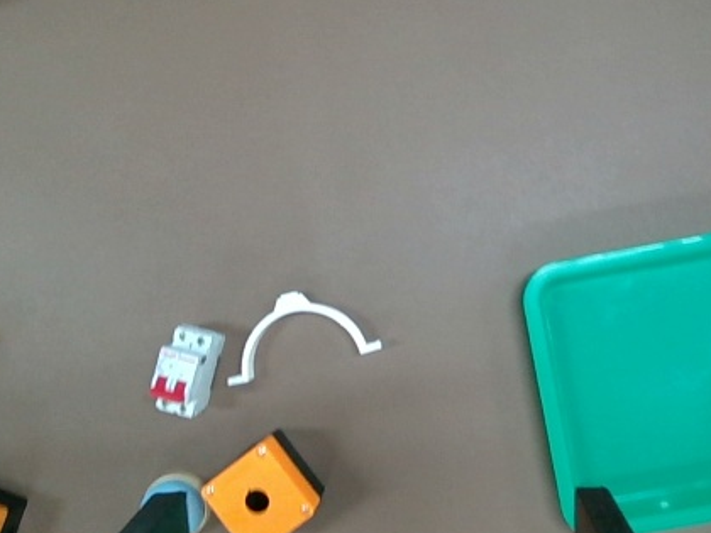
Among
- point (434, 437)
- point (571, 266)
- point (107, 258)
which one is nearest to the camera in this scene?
point (571, 266)

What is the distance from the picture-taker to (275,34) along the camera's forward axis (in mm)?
659

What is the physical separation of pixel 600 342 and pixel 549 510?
170mm

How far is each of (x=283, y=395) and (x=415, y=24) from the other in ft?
1.27

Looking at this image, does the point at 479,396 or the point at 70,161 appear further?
the point at 70,161

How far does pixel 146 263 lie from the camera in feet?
2.21

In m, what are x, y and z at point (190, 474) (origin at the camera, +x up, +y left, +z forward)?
(-0.205, 0.161, 0.666)

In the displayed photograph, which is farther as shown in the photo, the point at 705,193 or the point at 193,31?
the point at 193,31

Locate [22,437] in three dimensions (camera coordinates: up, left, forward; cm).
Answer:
(-17.1, 33.1, 69.1)

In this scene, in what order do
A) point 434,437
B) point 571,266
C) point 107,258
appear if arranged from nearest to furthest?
1. point 571,266
2. point 434,437
3. point 107,258

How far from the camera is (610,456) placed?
0.61m

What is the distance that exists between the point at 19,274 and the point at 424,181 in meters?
0.42

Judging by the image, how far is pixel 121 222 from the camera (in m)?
0.68

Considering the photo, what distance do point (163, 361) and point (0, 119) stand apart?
0.31m

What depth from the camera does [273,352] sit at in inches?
25.85

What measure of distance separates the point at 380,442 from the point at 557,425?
0.17m

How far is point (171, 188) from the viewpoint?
0.67 meters

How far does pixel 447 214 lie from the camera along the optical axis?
0.64 meters

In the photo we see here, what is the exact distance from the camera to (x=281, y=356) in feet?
2.15

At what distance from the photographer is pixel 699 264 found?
1.965 ft

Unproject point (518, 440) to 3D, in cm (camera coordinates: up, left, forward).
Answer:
(-16.9, -15.9, 62.4)

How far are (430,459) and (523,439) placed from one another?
0.304 feet
